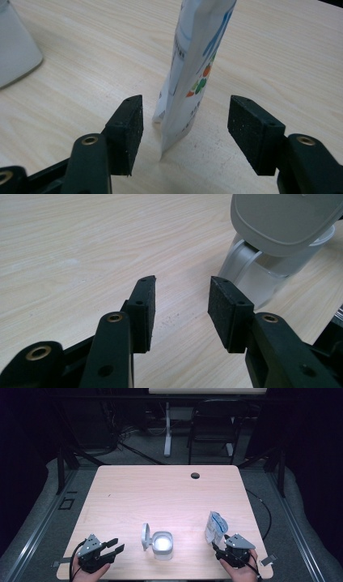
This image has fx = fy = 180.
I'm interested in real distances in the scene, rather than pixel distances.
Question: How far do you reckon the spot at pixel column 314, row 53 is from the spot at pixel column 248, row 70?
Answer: roughly 13.4 centimeters

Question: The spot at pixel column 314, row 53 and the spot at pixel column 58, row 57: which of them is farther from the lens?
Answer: My answer is the spot at pixel column 314, row 53.

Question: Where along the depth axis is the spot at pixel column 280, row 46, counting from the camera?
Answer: Looks like 27.7 centimeters.

